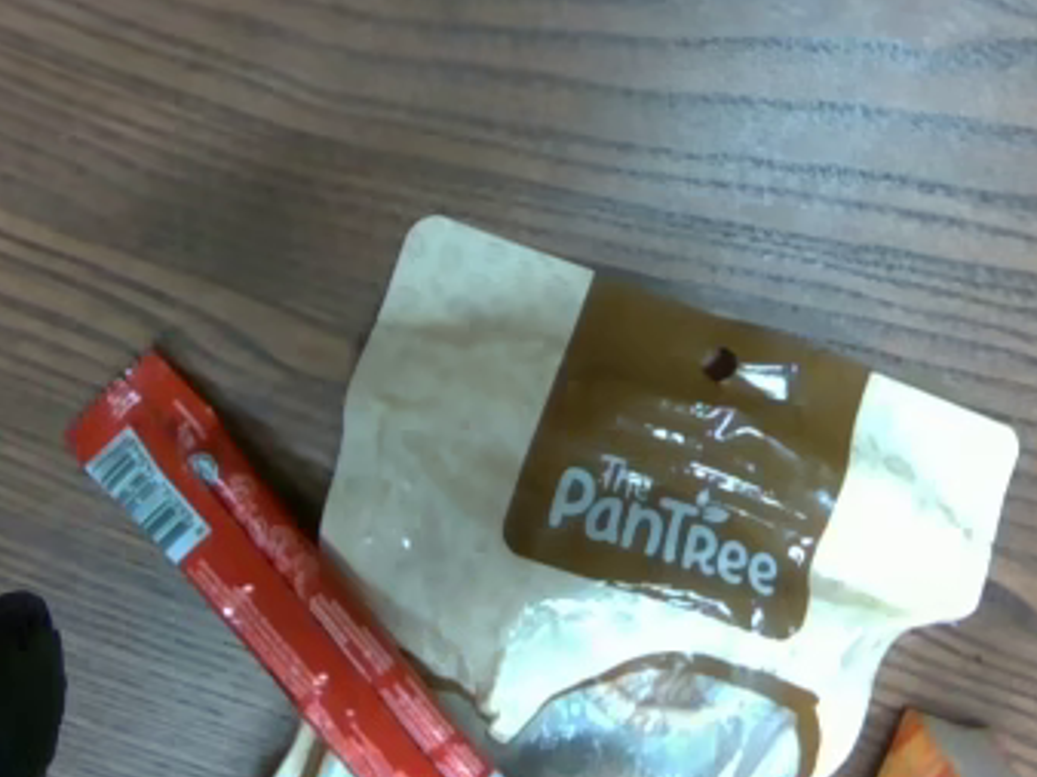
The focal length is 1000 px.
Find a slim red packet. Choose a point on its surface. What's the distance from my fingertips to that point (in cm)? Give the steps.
Where the fingertips would meet: at (560, 650), depth ~ 9.5 cm
Slim red packet: at (154, 449), depth ~ 23.2 cm
Forward = object depth - fingertip depth = 23.2 - 9.5 = 13.7 cm
Right of the fingertips ~ -9.6 cm
Down from the fingertips ~ 0.2 cm
Straight-line distance = sqrt(forward**2 + right**2 + down**2) = sqrt(13.7**2 + (-9.6)**2 + 0.2**2) = 16.7 cm
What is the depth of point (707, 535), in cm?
22.1
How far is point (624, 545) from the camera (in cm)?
21.9
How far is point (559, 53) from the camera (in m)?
0.226
